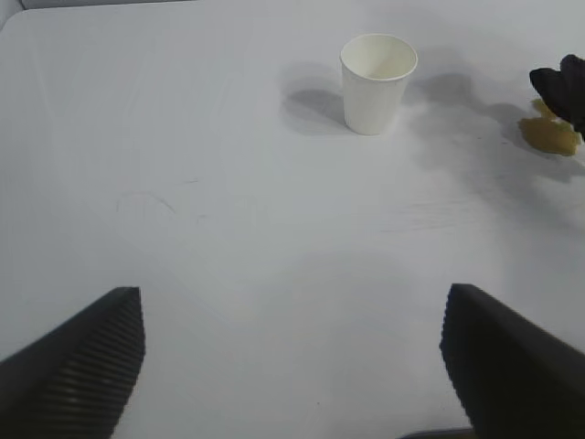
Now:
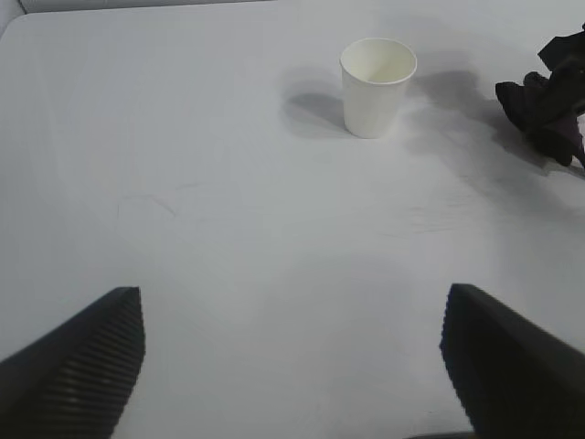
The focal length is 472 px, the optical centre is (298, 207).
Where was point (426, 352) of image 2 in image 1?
[426, 351]
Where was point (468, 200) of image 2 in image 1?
[468, 198]
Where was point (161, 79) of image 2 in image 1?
[160, 75]
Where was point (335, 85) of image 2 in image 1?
[335, 82]
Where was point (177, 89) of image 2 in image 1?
[176, 85]
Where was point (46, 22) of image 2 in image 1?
[44, 17]
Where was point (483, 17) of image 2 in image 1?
[484, 15]
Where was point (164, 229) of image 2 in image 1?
[163, 225]
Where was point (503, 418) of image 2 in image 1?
on the gripper
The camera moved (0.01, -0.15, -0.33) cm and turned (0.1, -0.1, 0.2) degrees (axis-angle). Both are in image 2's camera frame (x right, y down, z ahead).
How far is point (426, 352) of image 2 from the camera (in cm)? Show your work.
Match in image 1: (426, 351)
Lens distortion: small
With the camera's turn undone = (426, 351) rotated by (-0.1, 0.1, -0.2) degrees = (427, 352)
Shift in x = 427 - 426 = 1 px, too small to triangulate
Depth: about 37.1 cm
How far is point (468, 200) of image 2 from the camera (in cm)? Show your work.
Match in image 1: (468, 198)
Lens distortion: small
With the camera's turn undone = (468, 198) rotated by (-0.1, 0.1, -0.2) degrees = (469, 198)
Shift in y = 198 - 200 = -2 px, too small to triangulate
Depth: about 45.6 cm
